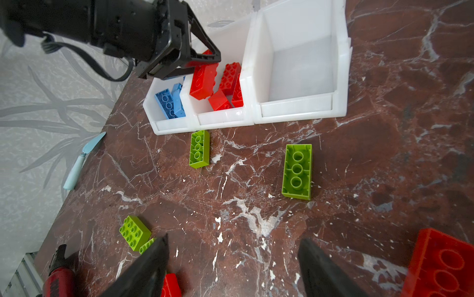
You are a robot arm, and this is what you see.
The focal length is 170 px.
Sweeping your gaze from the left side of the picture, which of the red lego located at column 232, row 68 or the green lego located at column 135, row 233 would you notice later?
the red lego

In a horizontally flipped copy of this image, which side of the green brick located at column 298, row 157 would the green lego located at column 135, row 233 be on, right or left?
right

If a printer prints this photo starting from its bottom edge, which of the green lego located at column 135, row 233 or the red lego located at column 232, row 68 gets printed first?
the green lego

